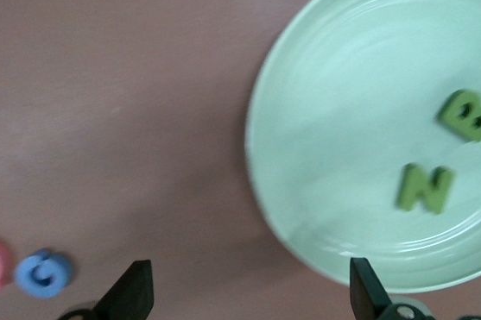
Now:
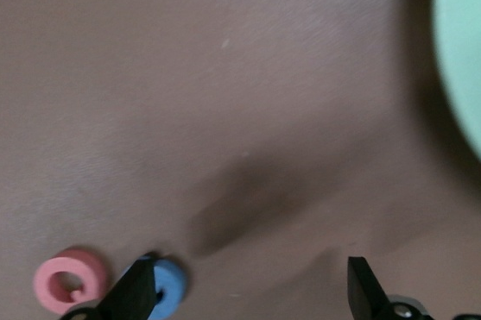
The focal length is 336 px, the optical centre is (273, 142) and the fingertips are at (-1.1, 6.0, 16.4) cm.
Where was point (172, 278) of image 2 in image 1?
[61, 268]
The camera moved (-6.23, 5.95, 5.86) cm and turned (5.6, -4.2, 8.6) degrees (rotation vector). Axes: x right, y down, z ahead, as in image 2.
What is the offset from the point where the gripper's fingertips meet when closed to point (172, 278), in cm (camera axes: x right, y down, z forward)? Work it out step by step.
Same point in image 1: (61, 268)
Lens distortion: small
With the camera's turn undone = (61, 268) rotated by (-5.6, 4.2, -8.6) degrees = (108, 330)
Parallax in x = 108 - 172 = -64 px
Pixels from centre = 108 - 273 = -165 px
Depth = (focal length × move right - pixels from centre × move ahead) / parallax = (336 × (-6.23) - (-165) × 5.86) / (-64) = (-2093.28 - (-966.9)) / (-64) = -1126.38 / (-64) = 17.6 cm
Right of the camera = (x - centre x) × depth / focal length = (172 - 273) × 17.6 / 336 = -5.3 cm
Down from the camera = (y - centre y) × depth / focal length = (278 - 142) × 17.6 / 336 = 7.1 cm
From the fingertips = (right, down, depth) - fingertips = (-5.3, 7.1, 17.6) - (-1.1, 6.0, 16.4) = (-4.2, 1.1, 1.2) cm
Between the fingers? maybe
